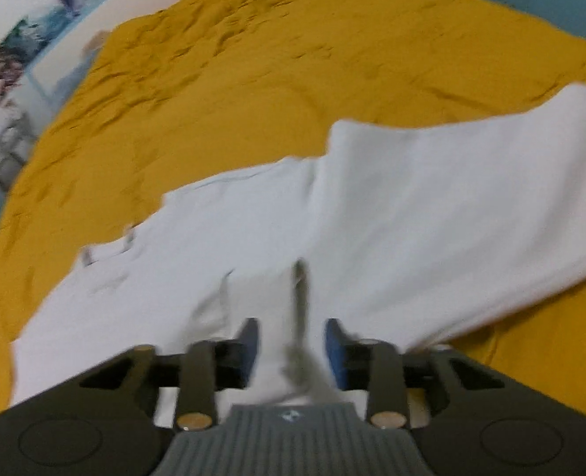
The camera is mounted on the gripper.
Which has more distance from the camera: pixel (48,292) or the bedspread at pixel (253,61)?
bedspread at pixel (253,61)

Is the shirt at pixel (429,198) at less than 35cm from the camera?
Yes.

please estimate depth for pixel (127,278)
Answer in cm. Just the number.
31.8

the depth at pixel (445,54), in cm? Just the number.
30.0

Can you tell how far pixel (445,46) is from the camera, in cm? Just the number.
31.1

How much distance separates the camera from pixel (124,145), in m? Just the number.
0.587

